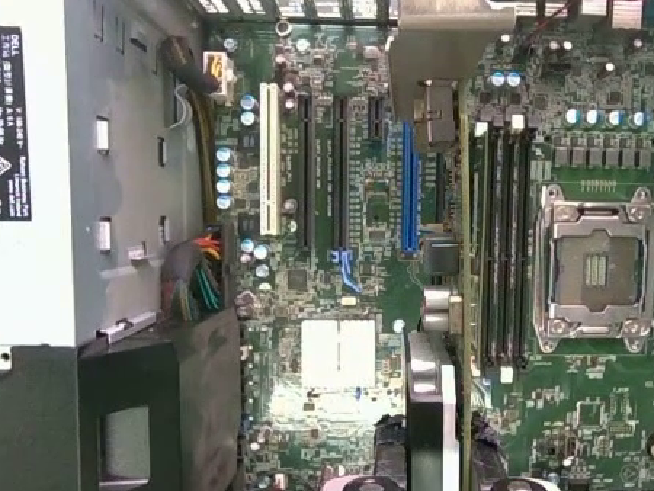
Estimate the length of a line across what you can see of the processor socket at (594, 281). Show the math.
Real size ≈ 8.3 cm
Endpoints: (592, 337), (597, 202)
Size in the image = √((597 − 592)² + (337 − 202)²) = 135 px
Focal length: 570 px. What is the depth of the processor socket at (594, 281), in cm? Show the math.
Depth = focal length × real size / size in the image = 570 × 8.3 / 135 = 35.0 cm
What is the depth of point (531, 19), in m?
0.33
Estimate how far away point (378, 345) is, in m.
0.35
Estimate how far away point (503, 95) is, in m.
0.34
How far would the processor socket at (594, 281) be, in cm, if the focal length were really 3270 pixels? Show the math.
Depth = focal length × real size / size in the image = 3270 × 8.3 / 135 = 201.0 cm
